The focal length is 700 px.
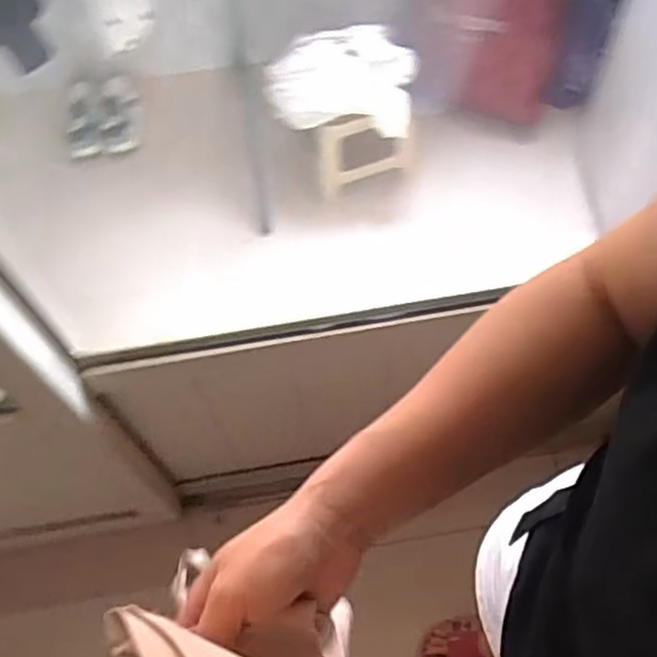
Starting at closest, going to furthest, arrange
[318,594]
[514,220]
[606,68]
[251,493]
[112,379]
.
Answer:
[318,594] → [112,379] → [251,493] → [606,68] → [514,220]

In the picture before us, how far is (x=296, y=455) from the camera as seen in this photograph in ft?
4.545

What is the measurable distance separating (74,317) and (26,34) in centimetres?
68.0

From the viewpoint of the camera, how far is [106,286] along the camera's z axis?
184.1 centimetres

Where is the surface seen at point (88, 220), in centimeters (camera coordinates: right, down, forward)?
(-61.1, -27.4, 181.4)

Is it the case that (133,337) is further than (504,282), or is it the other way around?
(504,282)

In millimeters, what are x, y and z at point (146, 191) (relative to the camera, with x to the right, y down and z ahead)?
(-472, -355, 1849)

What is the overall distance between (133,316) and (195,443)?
0.729 metres

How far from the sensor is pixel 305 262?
6.332ft

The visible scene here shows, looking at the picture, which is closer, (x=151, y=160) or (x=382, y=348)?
(x=382, y=348)

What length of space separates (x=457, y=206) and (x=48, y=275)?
1.108 metres

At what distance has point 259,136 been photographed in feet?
5.836

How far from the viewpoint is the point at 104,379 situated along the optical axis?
98.2 cm

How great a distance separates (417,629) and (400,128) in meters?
1.168

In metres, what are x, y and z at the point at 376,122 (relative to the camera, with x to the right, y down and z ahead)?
(0.118, -0.506, 1.741)

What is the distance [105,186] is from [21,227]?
233mm

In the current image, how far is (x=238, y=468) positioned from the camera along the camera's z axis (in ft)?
4.573

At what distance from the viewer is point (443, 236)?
2.020 m

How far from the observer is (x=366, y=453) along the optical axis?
38.8 cm

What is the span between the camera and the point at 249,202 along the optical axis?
72.14 inches

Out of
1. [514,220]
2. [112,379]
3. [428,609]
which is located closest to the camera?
[112,379]

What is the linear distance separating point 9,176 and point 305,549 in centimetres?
163.6

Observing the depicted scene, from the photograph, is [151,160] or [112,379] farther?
[151,160]
